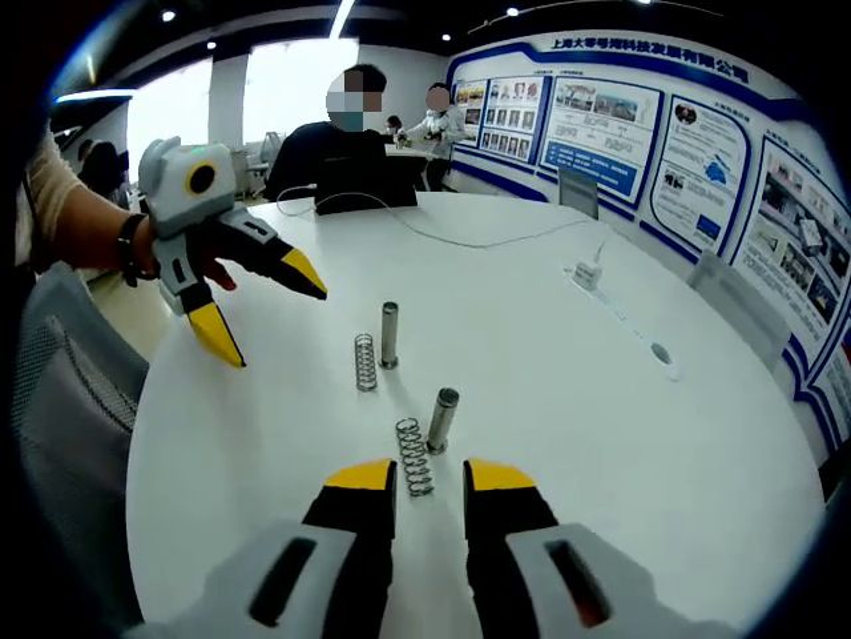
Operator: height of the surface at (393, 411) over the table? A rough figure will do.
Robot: 0 in.
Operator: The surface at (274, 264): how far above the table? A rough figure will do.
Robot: 3 in.
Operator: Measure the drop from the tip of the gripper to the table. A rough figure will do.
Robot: 2 in.
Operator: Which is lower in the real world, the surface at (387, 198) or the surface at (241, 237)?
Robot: The surface at (387, 198).
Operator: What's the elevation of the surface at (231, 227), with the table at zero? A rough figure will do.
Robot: 4 in.
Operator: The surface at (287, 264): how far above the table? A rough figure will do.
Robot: 3 in.
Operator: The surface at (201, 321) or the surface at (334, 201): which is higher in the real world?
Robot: The surface at (201, 321).
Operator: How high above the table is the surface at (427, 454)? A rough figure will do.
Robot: 0 in.
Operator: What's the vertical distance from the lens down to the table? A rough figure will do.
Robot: 7 in.
